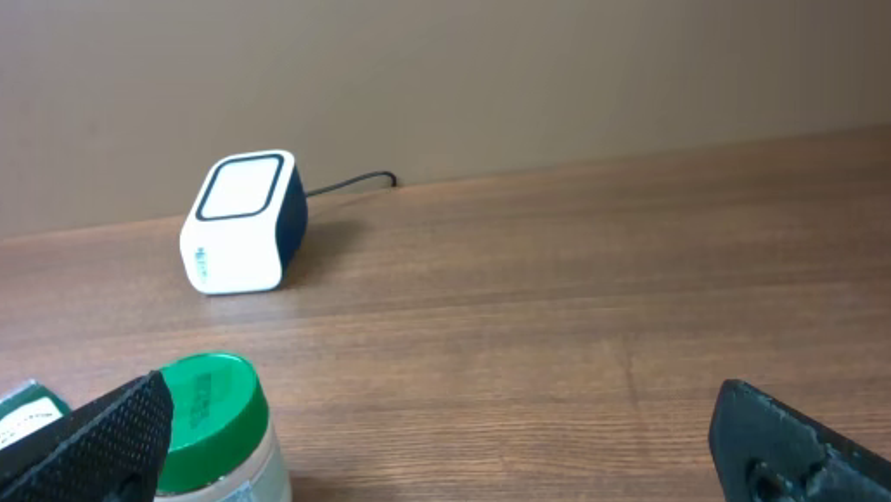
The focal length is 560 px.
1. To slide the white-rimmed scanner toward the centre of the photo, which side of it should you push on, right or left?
left
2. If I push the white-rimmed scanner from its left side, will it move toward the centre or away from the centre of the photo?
toward the centre
